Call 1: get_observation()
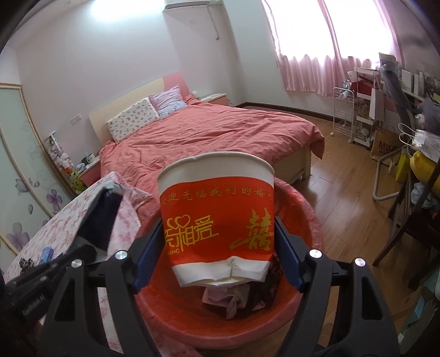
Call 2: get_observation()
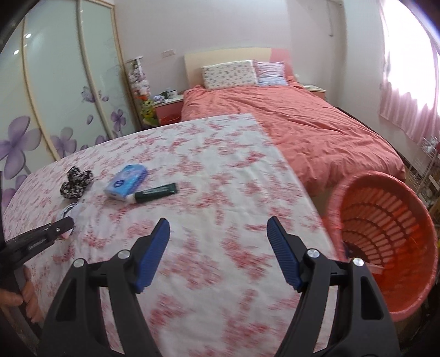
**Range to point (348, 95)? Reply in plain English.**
Close to 1970 mm.

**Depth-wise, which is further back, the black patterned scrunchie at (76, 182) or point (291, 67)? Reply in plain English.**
Point (291, 67) lies farther out.

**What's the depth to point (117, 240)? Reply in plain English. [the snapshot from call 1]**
244 mm or so.

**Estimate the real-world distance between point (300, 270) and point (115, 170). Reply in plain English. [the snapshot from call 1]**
I'd say 1456 mm.

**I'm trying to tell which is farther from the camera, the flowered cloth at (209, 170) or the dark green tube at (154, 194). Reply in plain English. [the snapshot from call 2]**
The flowered cloth is the more distant one.

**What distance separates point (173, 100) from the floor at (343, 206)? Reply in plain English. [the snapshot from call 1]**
Best guess: 2291 mm.

